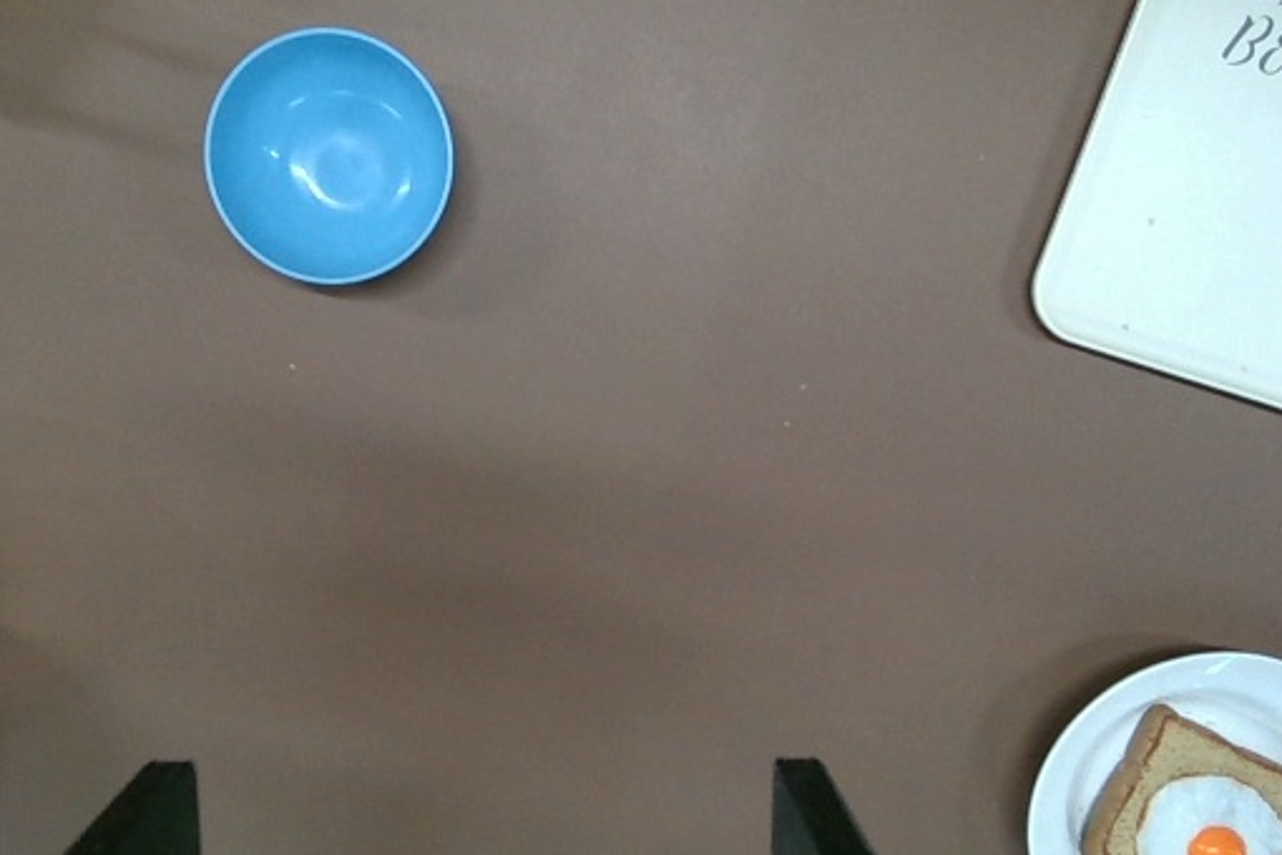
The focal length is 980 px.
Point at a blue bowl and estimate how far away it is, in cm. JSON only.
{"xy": [328, 149], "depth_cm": 55.4}
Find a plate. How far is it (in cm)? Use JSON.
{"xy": [1273, 707], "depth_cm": 59.1}
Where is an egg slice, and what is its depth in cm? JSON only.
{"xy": [1210, 841], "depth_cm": 58.0}
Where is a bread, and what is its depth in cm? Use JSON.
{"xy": [1172, 750], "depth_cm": 57.4}
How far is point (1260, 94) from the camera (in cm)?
55.0
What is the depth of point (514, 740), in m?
0.623
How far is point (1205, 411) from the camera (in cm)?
58.4
